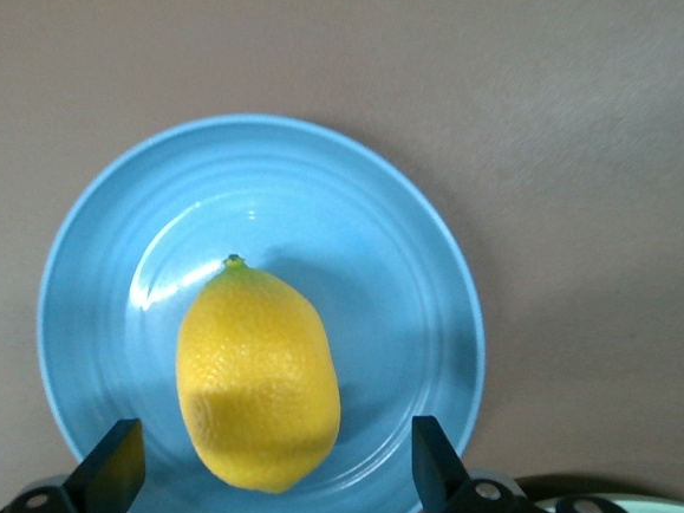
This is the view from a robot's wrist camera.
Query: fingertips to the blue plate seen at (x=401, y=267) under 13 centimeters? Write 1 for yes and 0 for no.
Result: 1
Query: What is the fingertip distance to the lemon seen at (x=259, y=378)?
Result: Approximately 1.0 inches.
